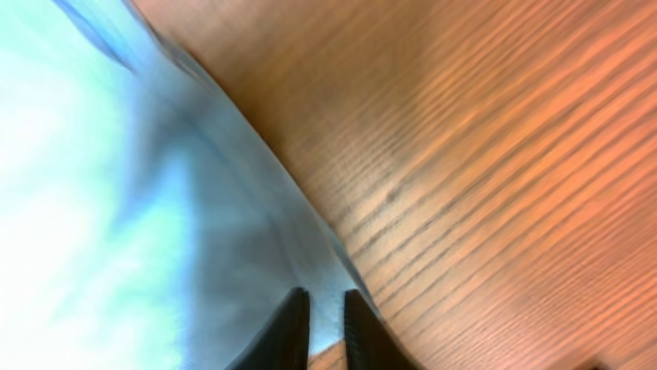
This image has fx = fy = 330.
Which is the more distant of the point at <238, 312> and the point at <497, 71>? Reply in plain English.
In terms of distance to the camera, between the point at <238, 312> and the point at <497, 71> the larger belongs to the point at <238, 312>.
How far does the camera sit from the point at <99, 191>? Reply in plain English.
Looking through the camera, the point at <99, 191> is about 0.11 metres away.
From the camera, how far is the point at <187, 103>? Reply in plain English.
Relative to the camera, the point at <187, 103> sits at a depth of 0.11 metres.
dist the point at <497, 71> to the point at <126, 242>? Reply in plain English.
The straight-line distance between the point at <497, 71> and the point at <126, 242> is 0.15 metres.
